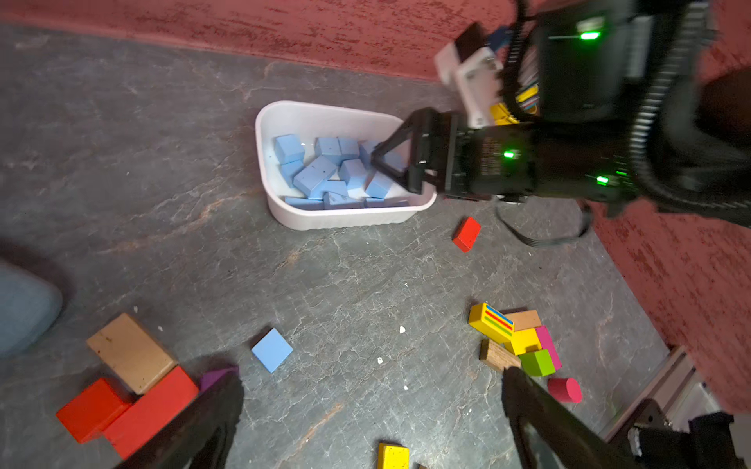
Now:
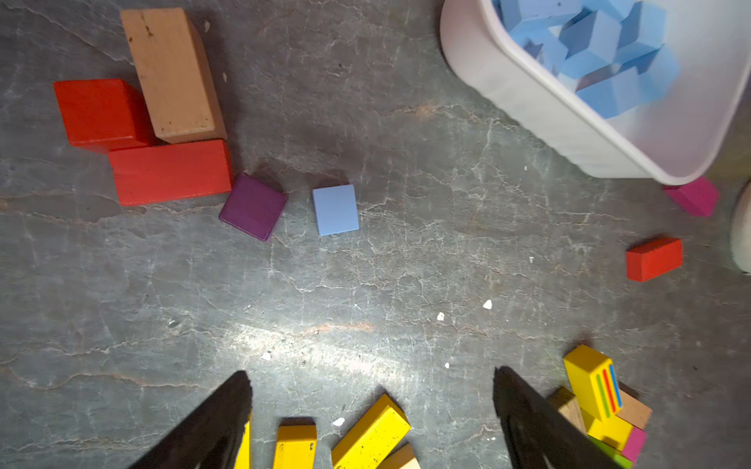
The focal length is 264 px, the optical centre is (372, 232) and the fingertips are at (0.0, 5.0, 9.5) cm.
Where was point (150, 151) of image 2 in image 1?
[132, 408]
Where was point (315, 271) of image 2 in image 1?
[282, 399]
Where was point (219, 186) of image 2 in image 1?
[190, 394]
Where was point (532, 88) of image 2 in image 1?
[334, 217]
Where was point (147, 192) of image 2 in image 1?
[140, 437]
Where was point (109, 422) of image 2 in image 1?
out of view
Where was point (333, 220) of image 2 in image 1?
[274, 357]
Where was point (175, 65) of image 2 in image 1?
[133, 345]
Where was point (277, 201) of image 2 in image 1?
[233, 374]
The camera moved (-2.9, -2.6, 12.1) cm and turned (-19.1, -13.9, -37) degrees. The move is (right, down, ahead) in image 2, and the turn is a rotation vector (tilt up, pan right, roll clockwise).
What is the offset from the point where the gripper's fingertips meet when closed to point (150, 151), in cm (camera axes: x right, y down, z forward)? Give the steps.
In image 1: (132, 408)
Lens distortion: small
Corrected for the turn = (132, 408) rotated by (19.1, 13.9, 37) degrees = (218, 171)
Shift in x = 218 - 150 = 68 px
Pixels from centre = 218 - 372 = -154 px
Depth = (focal length * move right - pixels from centre * move ahead) / shift = (264 * (-2.9) - (-154) * 12.1) / 68 = (-765.6 - (-1863.4)) / 68 = 1097.8 / 68 = 16.1 cm
Right of the camera: about -13.6 cm
Down from the camera: about -4.6 cm
Offset = (right, down, depth) - fingertips = (-13.6, -4.6, 16.1) - (0.0, 5.0, 9.5) = (-13.6, -9.6, 6.6) cm
Would the fingertips close on that exact spot? no
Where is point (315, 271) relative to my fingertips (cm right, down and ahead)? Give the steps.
In image 1: (282, 399)
Lens distortion: small, but non-square pixels can throw off triangulation
Depth by eye: about 19.8 cm
Right of the camera = (x - centre x) * depth / focal length = (315 - 372) * 19.8 / 264 = -4.3 cm
Down from the camera = (y - centre y) * depth / focal length = (271 - 232) * 19.8 / 264 = 2.9 cm
Offset = (right, down, depth) - fingertips = (-4.3, 2.9, 19.8) - (0.0, 5.0, 9.5) = (-4.3, -2.1, 10.3) cm
Would the fingertips close on that exact spot? no
